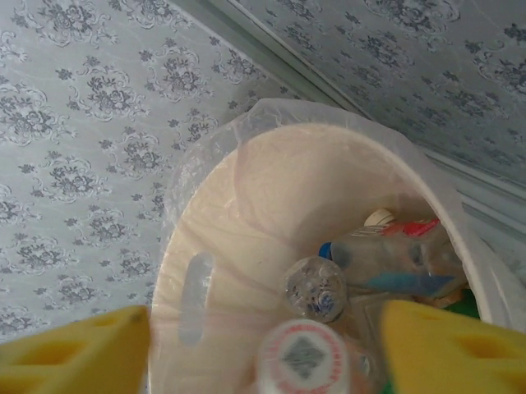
the bin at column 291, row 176 less than 45 cm from the end effector fingertips
A: Yes B: No
Answer: A
